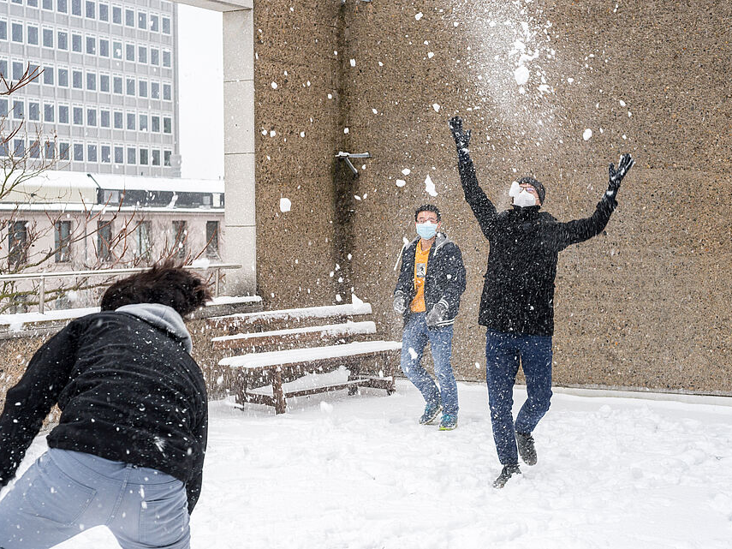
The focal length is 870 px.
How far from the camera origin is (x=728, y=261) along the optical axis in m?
8.26

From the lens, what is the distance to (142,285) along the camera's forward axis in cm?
281

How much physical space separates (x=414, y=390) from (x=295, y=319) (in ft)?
4.88

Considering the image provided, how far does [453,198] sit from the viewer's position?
952 cm

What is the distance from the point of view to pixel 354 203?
33.1 feet

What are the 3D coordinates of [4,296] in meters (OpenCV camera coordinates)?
(-3.92, 0.24, 9.39)

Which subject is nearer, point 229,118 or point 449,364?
point 449,364

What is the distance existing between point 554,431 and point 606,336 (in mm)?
2005

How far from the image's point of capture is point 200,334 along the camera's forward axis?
27.3 feet

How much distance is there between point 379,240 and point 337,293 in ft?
2.61

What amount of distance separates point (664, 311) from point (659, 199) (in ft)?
3.59

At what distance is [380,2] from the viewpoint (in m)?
9.83

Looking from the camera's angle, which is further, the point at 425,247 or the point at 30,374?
the point at 425,247

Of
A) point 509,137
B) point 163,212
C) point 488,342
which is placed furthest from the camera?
point 163,212

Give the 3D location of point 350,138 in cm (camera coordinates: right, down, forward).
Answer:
(-18, -158, 1012)

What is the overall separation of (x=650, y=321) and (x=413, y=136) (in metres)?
3.21

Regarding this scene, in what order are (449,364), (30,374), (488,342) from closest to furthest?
(30,374)
(488,342)
(449,364)

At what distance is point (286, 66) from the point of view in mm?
9355

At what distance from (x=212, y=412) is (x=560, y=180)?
4.17m

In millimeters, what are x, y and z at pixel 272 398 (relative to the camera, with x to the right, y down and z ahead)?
(-854, 1136, 7953)

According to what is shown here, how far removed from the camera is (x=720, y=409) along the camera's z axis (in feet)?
26.6

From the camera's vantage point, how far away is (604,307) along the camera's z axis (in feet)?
28.7

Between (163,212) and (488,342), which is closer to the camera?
(488,342)
